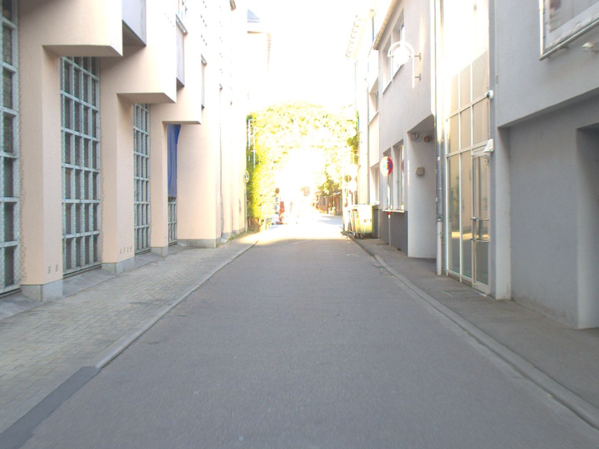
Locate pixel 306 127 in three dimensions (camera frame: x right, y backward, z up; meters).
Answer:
(0.40, -40.36, 5.13)

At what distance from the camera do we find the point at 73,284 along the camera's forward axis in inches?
511

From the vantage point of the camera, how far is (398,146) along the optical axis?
77.3ft

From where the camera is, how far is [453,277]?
14.9 m

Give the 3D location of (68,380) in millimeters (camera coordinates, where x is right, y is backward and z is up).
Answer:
(-1992, -6371, -1284)

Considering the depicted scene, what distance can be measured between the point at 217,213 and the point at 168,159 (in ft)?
14.3

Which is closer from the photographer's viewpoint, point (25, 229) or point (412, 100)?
point (25, 229)

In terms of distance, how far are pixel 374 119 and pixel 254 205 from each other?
11016mm

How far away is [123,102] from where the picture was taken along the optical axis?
51.5ft

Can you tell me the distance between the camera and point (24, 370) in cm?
669

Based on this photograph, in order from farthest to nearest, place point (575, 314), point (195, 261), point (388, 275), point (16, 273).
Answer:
point (195, 261) > point (388, 275) > point (16, 273) > point (575, 314)

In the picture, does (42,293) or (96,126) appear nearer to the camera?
(42,293)

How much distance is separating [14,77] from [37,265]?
8.64 feet

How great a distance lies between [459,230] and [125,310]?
21.5 ft

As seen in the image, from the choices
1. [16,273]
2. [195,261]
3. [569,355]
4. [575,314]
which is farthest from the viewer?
[195,261]

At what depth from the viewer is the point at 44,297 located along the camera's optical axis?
10837 millimetres

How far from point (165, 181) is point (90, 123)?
6.03 metres

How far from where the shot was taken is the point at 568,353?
752 cm

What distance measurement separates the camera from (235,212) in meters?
34.4

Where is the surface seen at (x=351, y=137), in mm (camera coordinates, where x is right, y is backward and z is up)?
(2909, -40303, 4577)

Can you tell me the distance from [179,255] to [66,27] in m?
11.0

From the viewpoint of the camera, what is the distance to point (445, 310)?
1095cm

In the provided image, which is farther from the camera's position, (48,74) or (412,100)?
(412,100)
